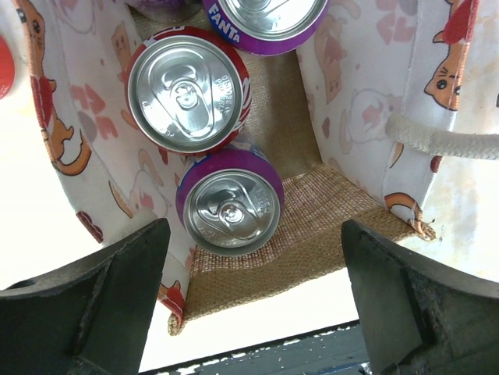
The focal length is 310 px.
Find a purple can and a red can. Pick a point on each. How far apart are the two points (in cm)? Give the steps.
Purple can: at (266, 27), depth: about 14.0 cm
Red can: at (188, 87), depth: about 14.3 cm
Offset in the image plane: about 4.5 cm
Depth offset = 14.3 - 14.0 = 0.3 cm
Total distance = sqrt(offset in the image plane^2 + depth offset^2) = sqrt(4.5^2 + 0.3^2) = 4.5 cm
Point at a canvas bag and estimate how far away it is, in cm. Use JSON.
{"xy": [104, 162], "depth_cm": 14.3}
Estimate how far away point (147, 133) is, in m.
0.153
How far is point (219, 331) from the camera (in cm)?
34.3
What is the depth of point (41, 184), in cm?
26.4
